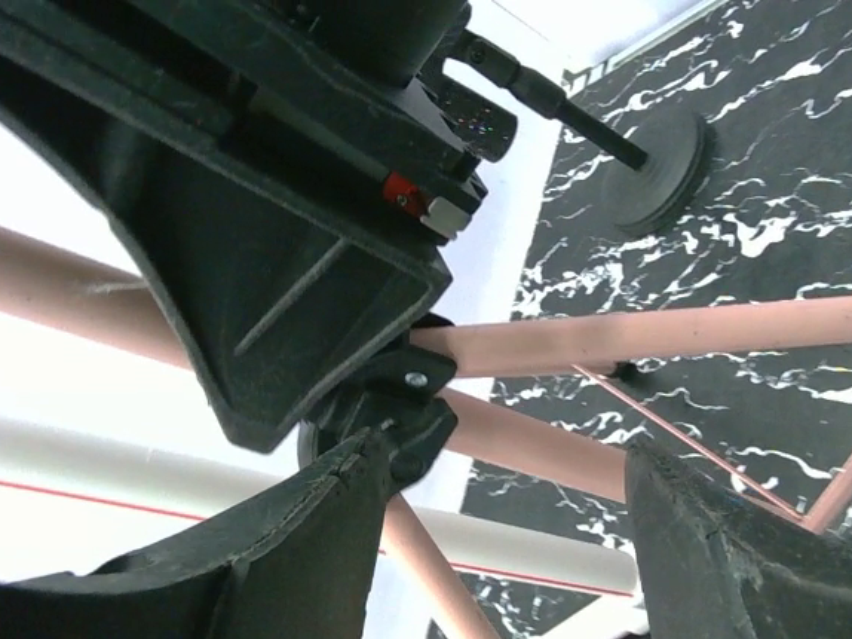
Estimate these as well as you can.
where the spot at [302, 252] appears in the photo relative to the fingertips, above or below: above
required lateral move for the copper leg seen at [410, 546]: left
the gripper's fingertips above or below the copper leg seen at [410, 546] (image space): above
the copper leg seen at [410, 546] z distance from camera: 19 cm
